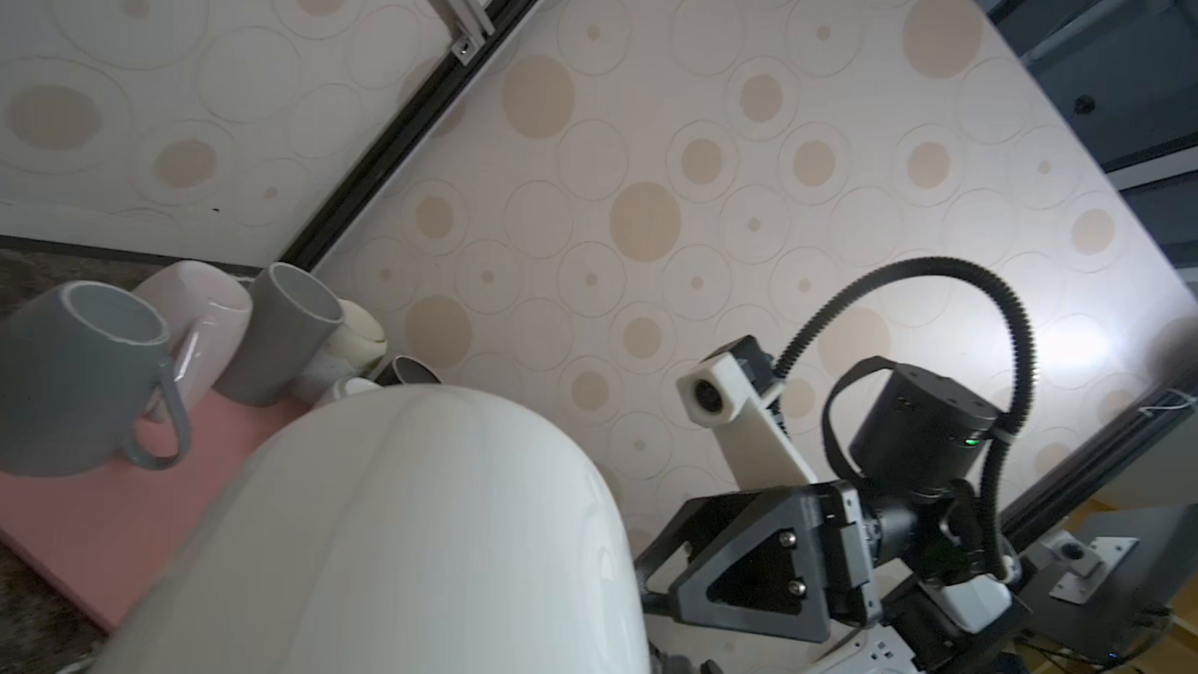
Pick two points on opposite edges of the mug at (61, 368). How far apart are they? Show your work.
Actual size ≈ 11.3 cm
Opposite edges: (56, 287), (68, 474)
Size in the image = √((68 − 56)² + (474 − 287)²) = 187 px
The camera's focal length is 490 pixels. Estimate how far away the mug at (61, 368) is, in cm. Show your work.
Depth = focal length × actual size ÷ size in the image = 490 × 11.3 ÷ 187 = 29.6 cm
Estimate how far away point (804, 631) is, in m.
0.228
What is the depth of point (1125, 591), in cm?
61.3
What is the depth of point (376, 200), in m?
0.734
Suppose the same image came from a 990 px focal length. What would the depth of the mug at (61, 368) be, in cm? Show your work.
Depth = focal length × actual size ÷ size in the image = 990 × 11.3 ÷ 187 = 59.8 cm
